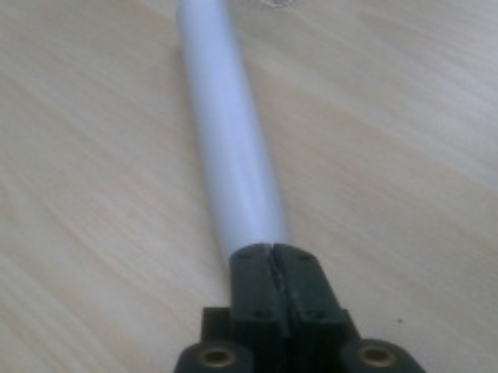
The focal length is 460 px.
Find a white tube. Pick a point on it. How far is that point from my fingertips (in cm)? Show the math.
Where the fingertips would meet: pixel (262, 276), depth ≈ 11.2 cm
White tube: pixel (244, 193), depth ≈ 15.4 cm
Forward = object depth − fingertip depth = 15.4 − 11.2 = 4.2 cm
Right of the fingertips ≈ -0.3 cm
Down from the fingertips ≈ -2.5 cm
Distance = √(forward² + right² + down²) = √(4.2² + (-0.3)² + (-2.5)²) = 4.9 cm
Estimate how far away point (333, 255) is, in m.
0.165
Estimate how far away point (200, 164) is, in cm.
18.7
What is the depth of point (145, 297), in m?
0.158
